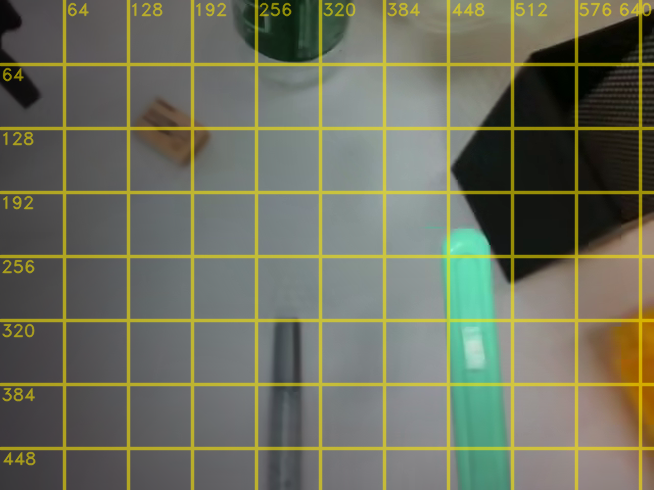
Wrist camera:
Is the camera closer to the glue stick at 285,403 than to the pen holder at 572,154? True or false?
false
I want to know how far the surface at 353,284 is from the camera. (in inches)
The depth is 12.5 inches.
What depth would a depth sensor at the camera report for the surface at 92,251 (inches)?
The camera is 12.2 inches from the surface at 92,251.
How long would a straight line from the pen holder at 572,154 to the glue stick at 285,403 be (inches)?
~6.6 inches
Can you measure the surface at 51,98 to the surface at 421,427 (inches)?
Around 10.1 inches.
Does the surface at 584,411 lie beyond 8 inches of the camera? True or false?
true
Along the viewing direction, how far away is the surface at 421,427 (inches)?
I'd say 11.9 inches.
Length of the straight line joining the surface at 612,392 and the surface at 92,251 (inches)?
My estimate is 10.6 inches.
